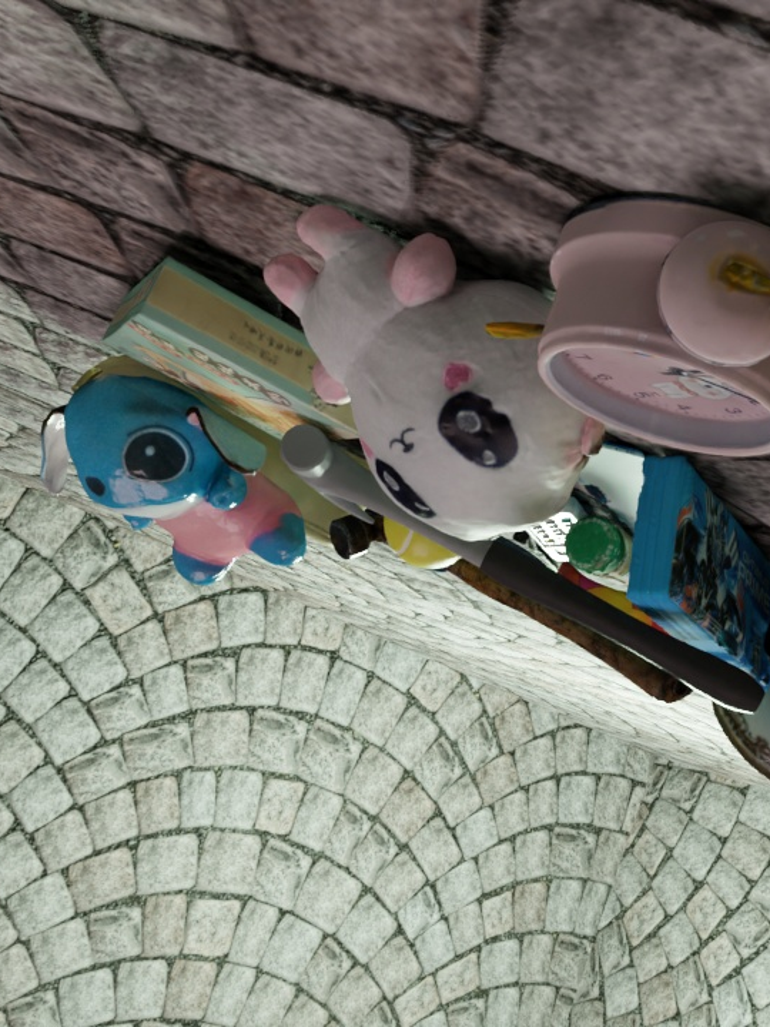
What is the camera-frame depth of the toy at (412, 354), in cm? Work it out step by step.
Edge pixels: (330, 205), (485, 541)
True size across the view: about 17.2 cm
Apparent size = sqrt((485 - 330)^2 + (541 - 205)^2) = 370 px
Focal length: about 1310 px
Distance from the camera = focal length * true size / apparent size = 1310 * 17.2 / 370 = 60.9 cm
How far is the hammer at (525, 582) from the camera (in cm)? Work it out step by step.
Edge pixels: (282, 438), (757, 710)
True size across the view: about 32.6 cm
Apparent size = sqrt((757 - 282)^2 + (710 - 438)^2) = 547 px
Distance from the camera = focal length * true size / apparent size = 1310 * 32.6 / 547 = 78.1 cm
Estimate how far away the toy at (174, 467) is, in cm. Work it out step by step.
Edge pixels: (62, 405), (299, 560)
True size across the view: about 20.0 cm
Apparent size = sqrt((299 - 62)^2 + (560 - 405)^2) = 283 px
Distance from the camera = focal length * true size / apparent size = 1310 * 20.0 / 283 = 92.6 cm
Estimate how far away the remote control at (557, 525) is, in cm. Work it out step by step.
Edge pixels: (533, 549), (585, 510)
True size across the view: about 5.0 cm
Apparent size = sqrt((585 - 533)^2 + (549 - 510)^2) = 65 px
Distance from the camera = focal length * true size / apparent size = 1310 * 5.0 / 65 = 100.8 cm
